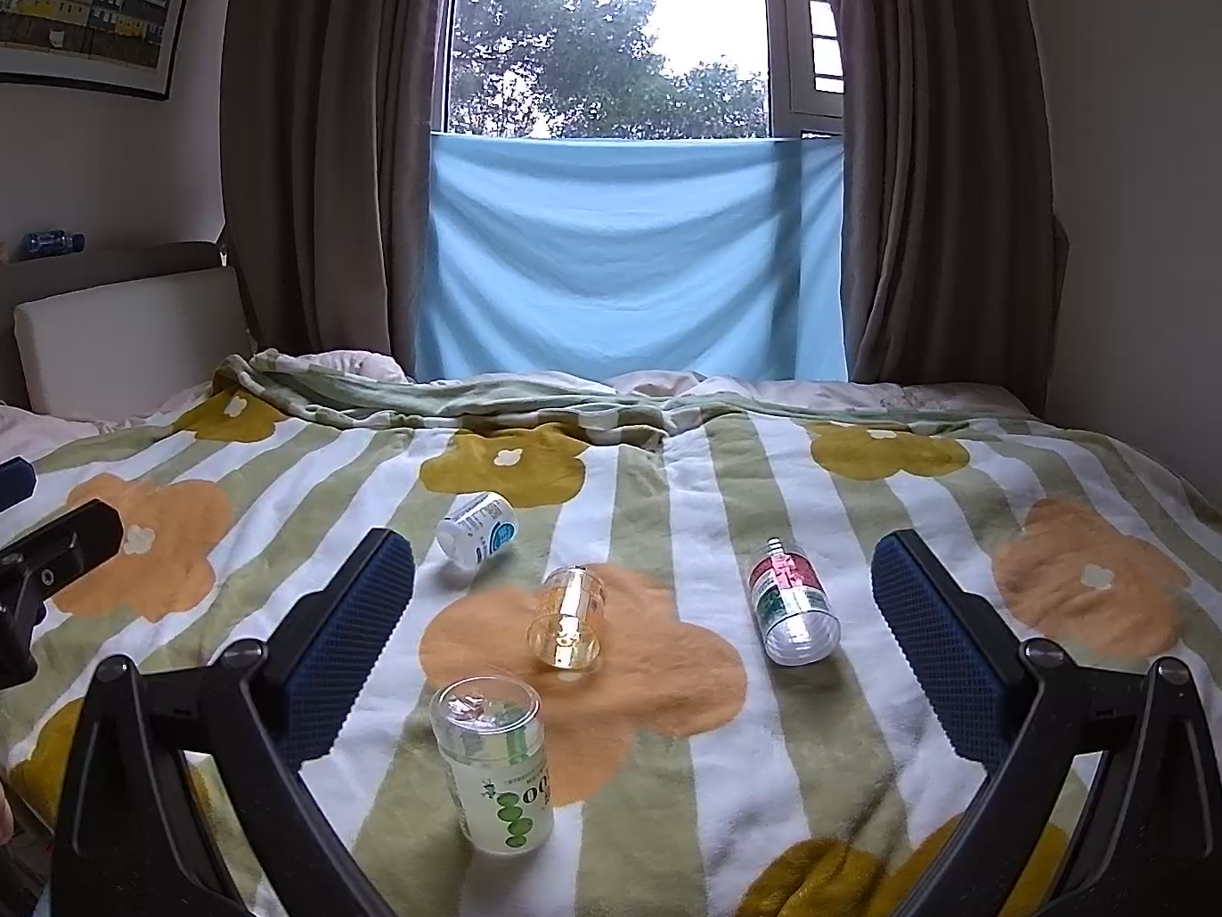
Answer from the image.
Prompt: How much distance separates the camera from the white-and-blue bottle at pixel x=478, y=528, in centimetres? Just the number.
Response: 55.0

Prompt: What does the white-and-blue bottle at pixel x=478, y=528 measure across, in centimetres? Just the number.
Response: 6.3

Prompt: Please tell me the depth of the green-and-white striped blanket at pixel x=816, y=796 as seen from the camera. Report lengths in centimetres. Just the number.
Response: 26.8

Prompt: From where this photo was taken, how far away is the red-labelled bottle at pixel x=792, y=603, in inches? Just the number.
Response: 16.2

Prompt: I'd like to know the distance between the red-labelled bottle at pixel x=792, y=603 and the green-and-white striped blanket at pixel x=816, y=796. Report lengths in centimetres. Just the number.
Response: 17.0

